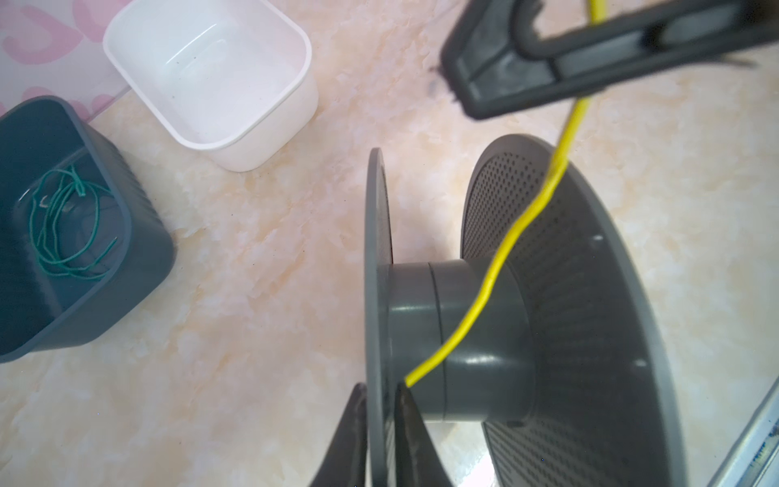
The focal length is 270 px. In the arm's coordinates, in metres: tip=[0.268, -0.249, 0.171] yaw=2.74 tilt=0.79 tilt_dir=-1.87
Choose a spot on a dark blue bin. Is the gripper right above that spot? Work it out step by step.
Dark blue bin: at (66, 322)
Where the gripper would land: (376, 401)
Error right in the picture ≈ -0.269 m
Error up in the picture ≈ 0.033 m
Picture right, in the arm's axes = (cos(yaw), sin(yaw)) = (cos(2.74), sin(2.74)) = (-0.920, 0.391)
Picture up, in the arm's axes = (-sin(yaw), cos(yaw)) = (-0.391, -0.920)
Move = error right × picture right + error up × picture up = -0.269 × (-0.920, 0.391) + 0.033 × (-0.391, -0.920) = (0.235, -0.136) m
New position = tip + move = (0.268, -0.249) + (0.235, -0.136) = (0.503, -0.385) m
Length of the move = √(0.235² + (-0.136)²) = 0.272 m
Lined up (within 0.02 m)? 0.272 ≥ 0.02, so no
